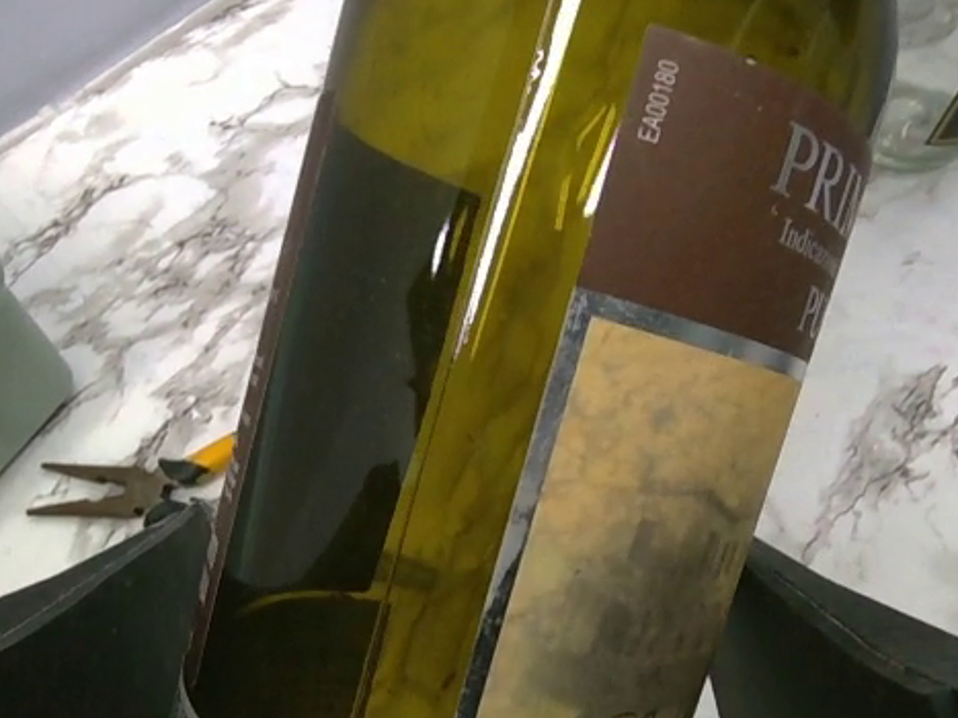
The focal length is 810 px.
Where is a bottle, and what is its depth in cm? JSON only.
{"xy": [589, 156], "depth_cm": 8.0}
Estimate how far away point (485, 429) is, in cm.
8.4
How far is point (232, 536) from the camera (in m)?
0.096
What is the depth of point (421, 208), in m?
0.083
